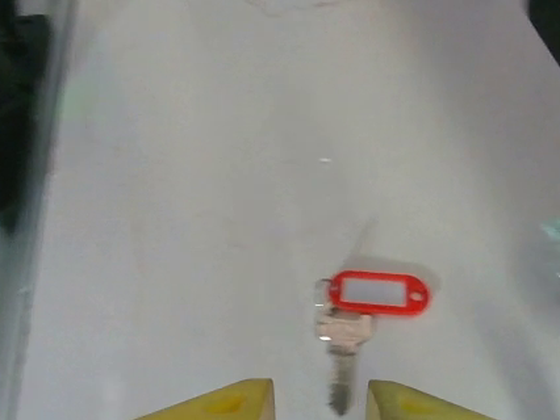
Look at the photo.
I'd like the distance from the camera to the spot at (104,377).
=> 9.4 inches
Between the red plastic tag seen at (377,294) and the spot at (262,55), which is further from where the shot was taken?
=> the spot at (262,55)
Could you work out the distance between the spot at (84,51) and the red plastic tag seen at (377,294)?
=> 11.4 inches
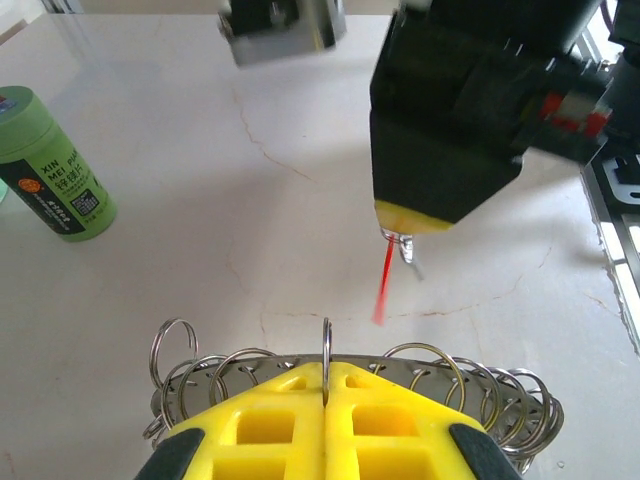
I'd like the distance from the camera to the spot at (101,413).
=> 9.0 inches
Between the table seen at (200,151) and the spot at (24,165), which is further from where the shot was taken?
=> the table seen at (200,151)
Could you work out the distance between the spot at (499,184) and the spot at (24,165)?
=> 11.0 inches
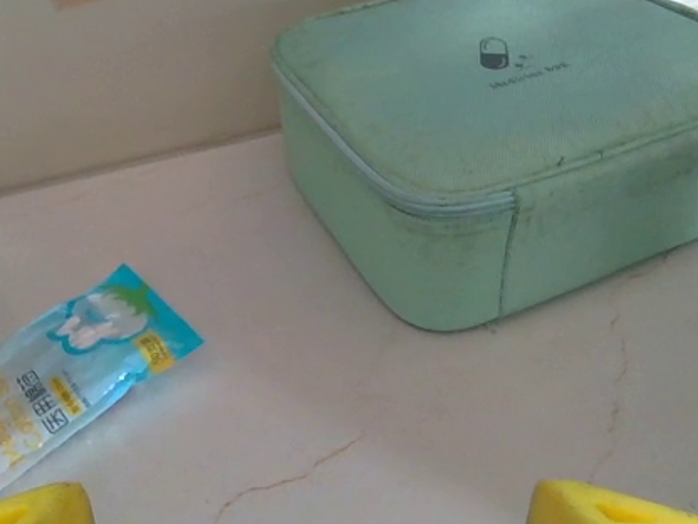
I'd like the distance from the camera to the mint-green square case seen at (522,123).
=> 13.8 inches
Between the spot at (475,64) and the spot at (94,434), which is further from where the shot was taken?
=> the spot at (475,64)
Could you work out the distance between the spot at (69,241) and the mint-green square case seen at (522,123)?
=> 11.7 inches
